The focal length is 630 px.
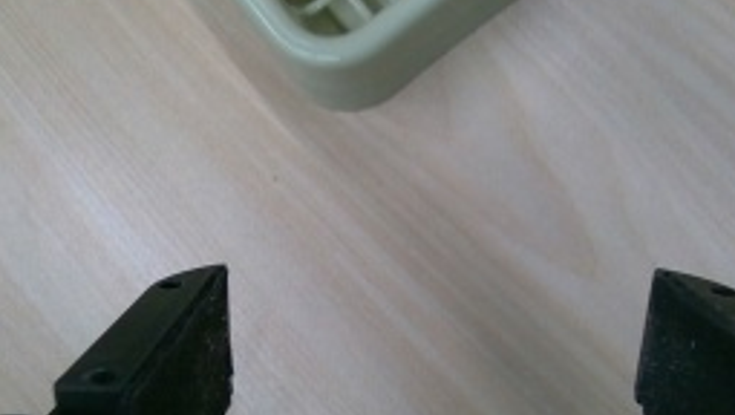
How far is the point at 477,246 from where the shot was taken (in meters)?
0.18

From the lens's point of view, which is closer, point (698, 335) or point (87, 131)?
point (698, 335)

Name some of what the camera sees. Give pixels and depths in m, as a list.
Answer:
- dish (413, 12): 0.154 m

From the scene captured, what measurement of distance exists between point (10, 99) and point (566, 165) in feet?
0.56

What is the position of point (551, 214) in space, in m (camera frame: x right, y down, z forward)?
(0.052, 0.002, 0.175)

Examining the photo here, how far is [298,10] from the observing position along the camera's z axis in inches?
6.77

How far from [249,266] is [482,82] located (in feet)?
0.28

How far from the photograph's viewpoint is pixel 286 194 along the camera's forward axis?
0.19 m

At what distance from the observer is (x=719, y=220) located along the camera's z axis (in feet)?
0.55

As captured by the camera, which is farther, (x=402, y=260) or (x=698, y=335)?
(x=402, y=260)

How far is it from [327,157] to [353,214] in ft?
0.06

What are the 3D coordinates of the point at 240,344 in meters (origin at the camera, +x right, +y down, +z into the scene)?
(-0.037, 0.040, 0.183)

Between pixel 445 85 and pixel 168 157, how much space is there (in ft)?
0.28

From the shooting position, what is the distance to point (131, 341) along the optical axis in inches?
2.93

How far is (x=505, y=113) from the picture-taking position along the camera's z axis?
18.0cm

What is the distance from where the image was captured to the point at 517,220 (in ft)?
0.58

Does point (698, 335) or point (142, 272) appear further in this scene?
point (142, 272)

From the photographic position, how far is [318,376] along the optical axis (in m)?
0.18
